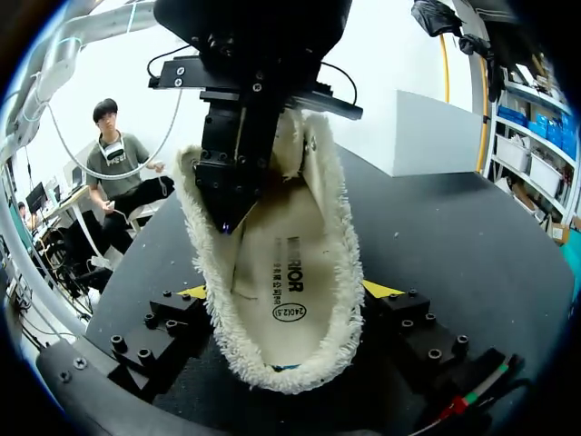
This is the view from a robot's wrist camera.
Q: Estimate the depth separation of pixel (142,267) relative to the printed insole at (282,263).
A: Roughly 0.034 m
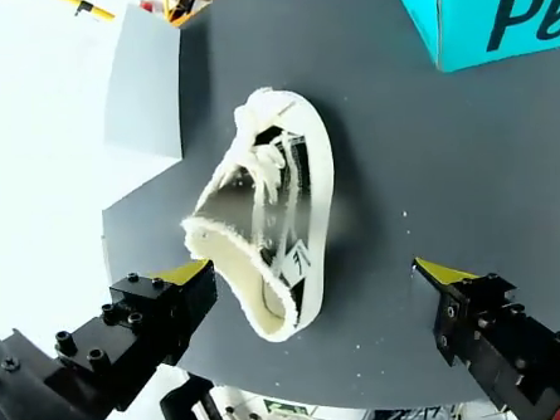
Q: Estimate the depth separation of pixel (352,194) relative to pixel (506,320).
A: Roughly 0.204 m
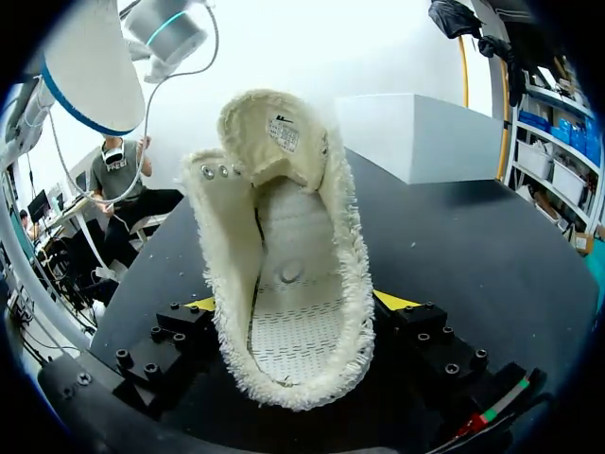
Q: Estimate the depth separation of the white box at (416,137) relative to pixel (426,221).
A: Roughly 0.040 m
